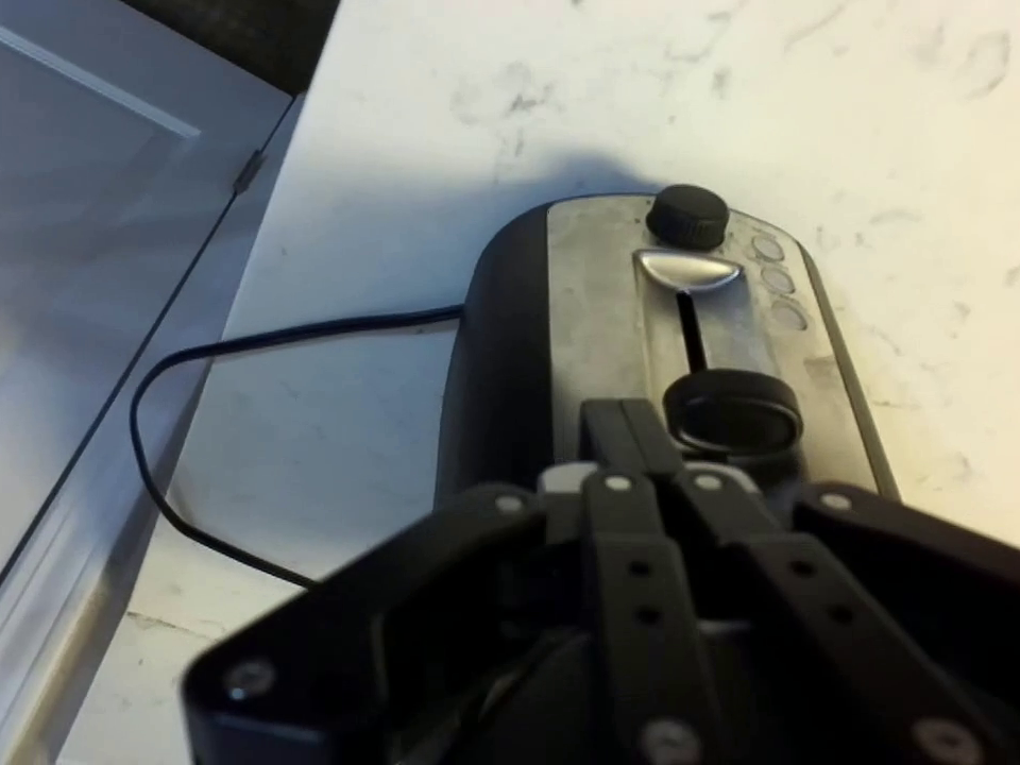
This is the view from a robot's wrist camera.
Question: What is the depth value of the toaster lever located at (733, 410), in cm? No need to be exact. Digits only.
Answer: 22

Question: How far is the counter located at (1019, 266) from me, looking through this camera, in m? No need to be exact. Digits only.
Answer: 0.34

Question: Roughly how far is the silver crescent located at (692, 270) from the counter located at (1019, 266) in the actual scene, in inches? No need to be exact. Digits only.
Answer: 7

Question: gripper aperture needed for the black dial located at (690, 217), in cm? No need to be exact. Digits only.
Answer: 3

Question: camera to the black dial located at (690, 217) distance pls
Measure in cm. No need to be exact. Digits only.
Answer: 28

